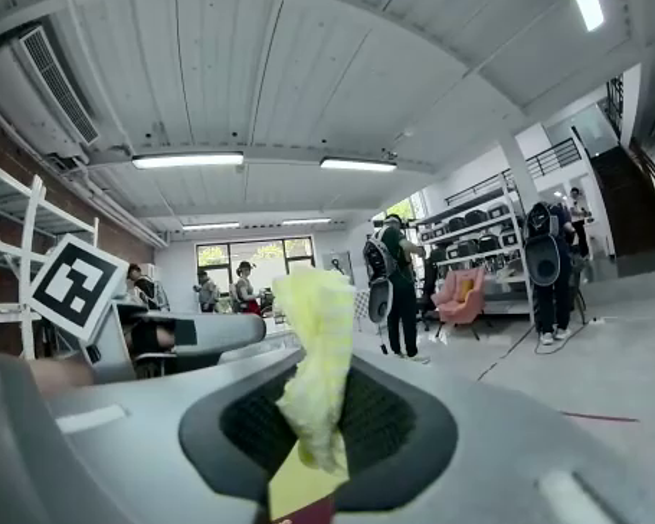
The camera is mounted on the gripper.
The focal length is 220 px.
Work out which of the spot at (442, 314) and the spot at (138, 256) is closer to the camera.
the spot at (442, 314)

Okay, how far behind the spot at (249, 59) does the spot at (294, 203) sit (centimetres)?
315 cm

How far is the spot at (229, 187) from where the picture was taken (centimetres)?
332 cm

